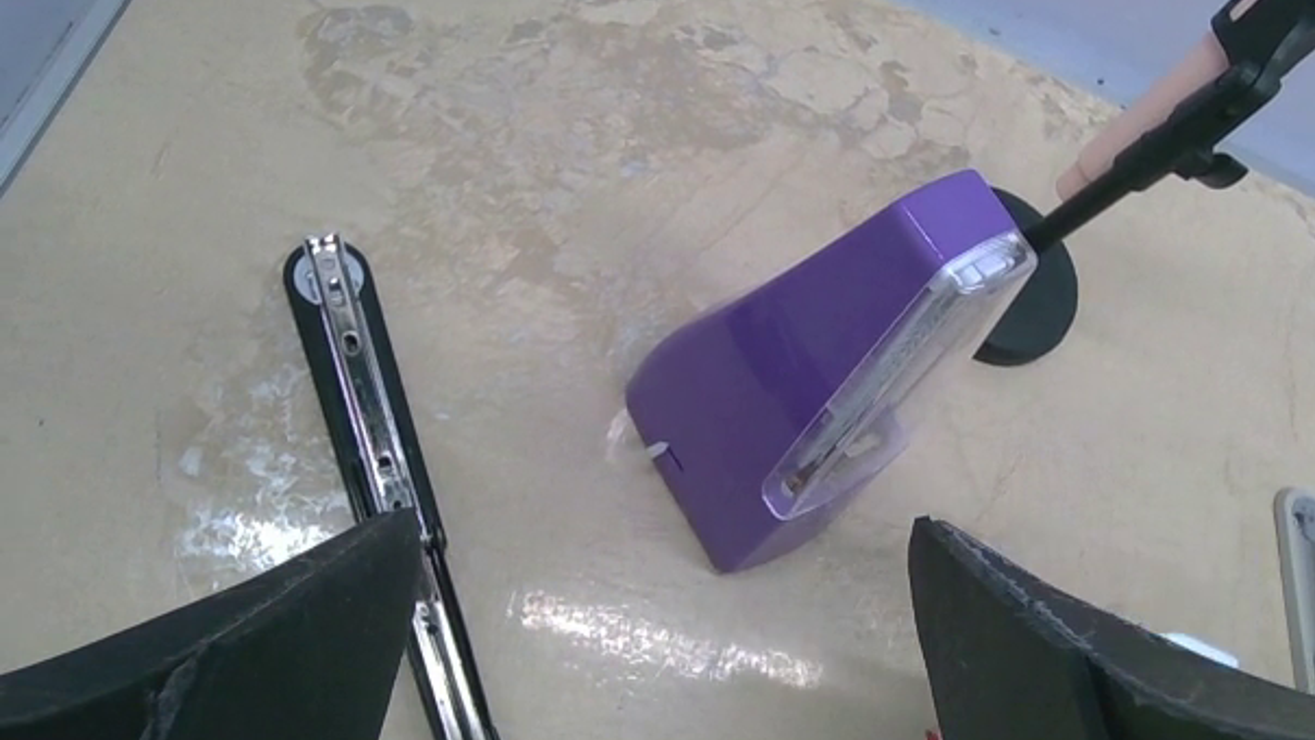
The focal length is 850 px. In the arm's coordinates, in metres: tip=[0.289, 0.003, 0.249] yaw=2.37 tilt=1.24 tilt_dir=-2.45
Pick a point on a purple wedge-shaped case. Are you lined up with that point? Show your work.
Purple wedge-shaped case: at (767, 410)
Going straight down, the gripper lands at: (516, 656)
Error right in the image ≈ 0.074 m
Error up in the image ≈ 0.082 m
Image right, in the arm's axes = (cos(yaw), sin(yaw)) = (cos(2.37), sin(2.37)) = (-0.717, 0.697)
Image up, in the arm's axes = (-sin(yaw), cos(yaw)) = (-0.697, -0.717)
Move = error right × image right + error up × image up = 0.074 × (-0.717, 0.697) + 0.082 × (-0.697, -0.717) = (-0.110, -0.007) m
New position = tip + move = (0.289, 0.003) + (-0.110, -0.007) = (0.179, -0.004) m
Distance to move = √((-0.110)² + (-0.007)²) = 0.110 m
Lined up (within 0.02 m)? 0.110 ≥ 0.02, so no
